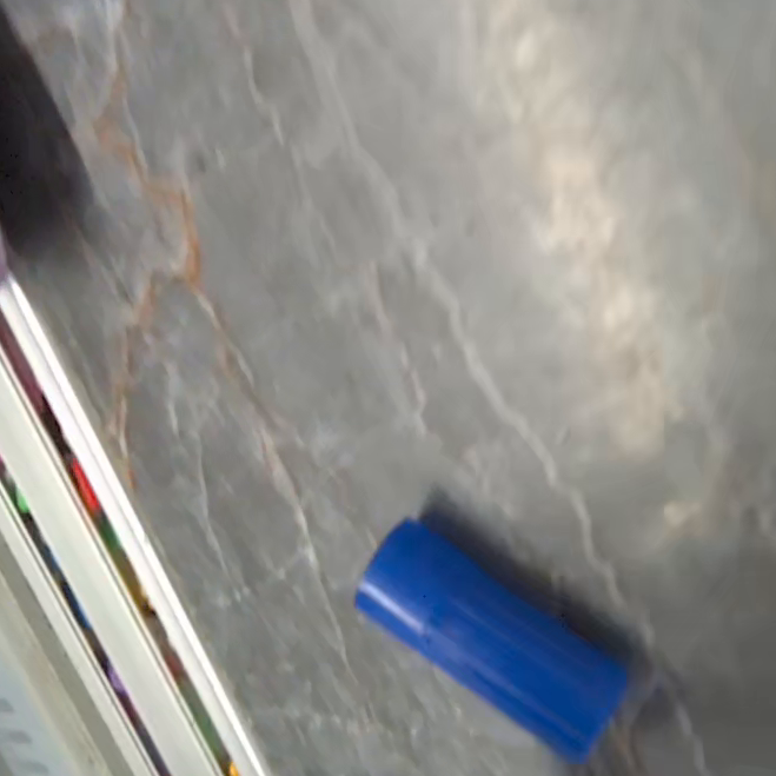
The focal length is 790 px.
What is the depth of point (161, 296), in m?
0.122
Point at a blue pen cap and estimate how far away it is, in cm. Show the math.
Location: (429, 596)
Edges: (374, 556), (610, 722)
Apparent size = sqrt((610 - 374)^2 + (722 - 556)^2) = 289 px
Actual size: about 3.5 cm
Distance from the camera = focal length * actual size / apparent size = 790 * 3.5 / 289 = 9.6 cm
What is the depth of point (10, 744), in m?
0.247
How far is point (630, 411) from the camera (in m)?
0.086
